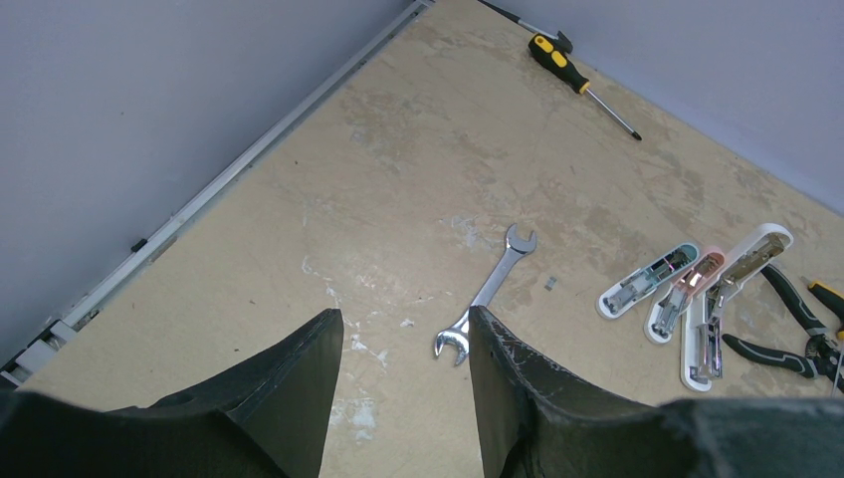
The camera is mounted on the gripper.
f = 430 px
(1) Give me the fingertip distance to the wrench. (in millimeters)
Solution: about 319 millimeters
